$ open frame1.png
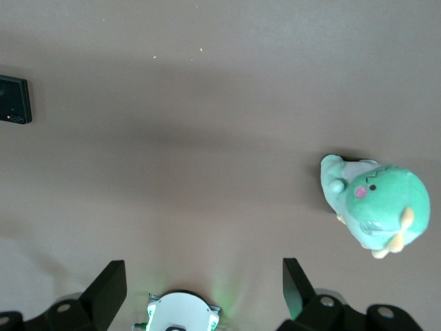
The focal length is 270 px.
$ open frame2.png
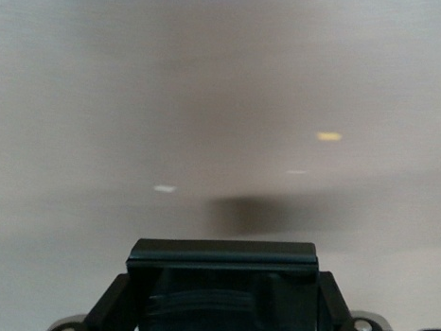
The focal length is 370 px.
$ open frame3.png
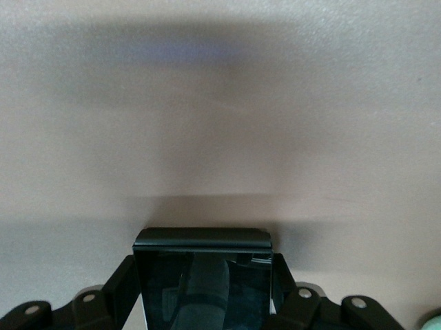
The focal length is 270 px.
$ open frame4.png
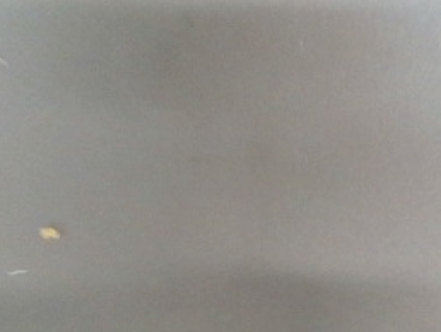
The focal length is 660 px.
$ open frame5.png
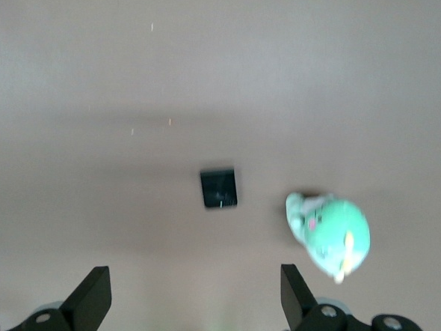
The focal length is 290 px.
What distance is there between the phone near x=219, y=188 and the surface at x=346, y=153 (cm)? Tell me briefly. About 26.9 cm, straight-line.
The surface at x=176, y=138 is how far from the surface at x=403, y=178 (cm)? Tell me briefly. Straight line: 47.4 cm.
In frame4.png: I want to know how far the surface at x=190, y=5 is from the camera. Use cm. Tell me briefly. Roughly 23.3 cm from the viewpoint.
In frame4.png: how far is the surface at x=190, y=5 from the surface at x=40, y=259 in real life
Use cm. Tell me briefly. Just about 11.2 cm.
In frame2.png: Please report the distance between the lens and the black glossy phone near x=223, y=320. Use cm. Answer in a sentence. It's about 14.6 cm away.
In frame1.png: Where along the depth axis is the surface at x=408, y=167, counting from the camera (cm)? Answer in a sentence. It's 49.0 cm away.
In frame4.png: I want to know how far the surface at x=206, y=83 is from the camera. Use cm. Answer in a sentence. That's 23.7 cm.
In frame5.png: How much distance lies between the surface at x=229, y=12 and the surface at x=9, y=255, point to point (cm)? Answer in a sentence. The distance is about 73.5 cm.
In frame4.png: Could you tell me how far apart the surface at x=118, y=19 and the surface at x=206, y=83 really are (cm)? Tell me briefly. Close to 3.5 cm.
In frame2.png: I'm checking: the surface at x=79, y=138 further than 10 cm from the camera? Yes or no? yes
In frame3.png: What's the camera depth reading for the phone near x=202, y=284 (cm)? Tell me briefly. Depth: 14.4 cm.
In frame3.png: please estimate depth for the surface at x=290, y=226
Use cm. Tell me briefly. Estimated at 14.0 cm.
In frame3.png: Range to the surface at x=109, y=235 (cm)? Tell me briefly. Estimated at 15.0 cm.
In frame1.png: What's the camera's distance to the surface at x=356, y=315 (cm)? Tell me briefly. Close to 10.3 cm.
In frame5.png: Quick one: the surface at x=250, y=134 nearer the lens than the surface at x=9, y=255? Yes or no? yes
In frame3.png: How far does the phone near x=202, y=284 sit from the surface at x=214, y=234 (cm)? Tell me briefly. Straight line: 3.0 cm.
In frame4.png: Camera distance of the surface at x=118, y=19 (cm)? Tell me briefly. 23.9 cm from the camera.
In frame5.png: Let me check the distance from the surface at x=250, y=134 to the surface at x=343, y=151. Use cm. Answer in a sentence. My estimate is 19.1 cm.
